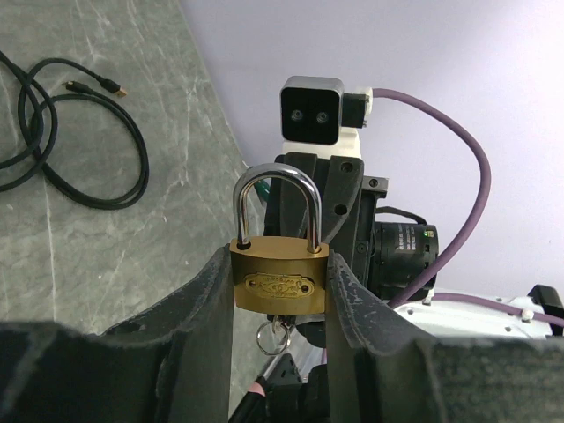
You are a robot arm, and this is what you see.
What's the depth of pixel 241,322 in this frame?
60.0 centimetres
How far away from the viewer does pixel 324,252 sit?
13.7 centimetres
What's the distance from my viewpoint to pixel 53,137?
39.6 centimetres
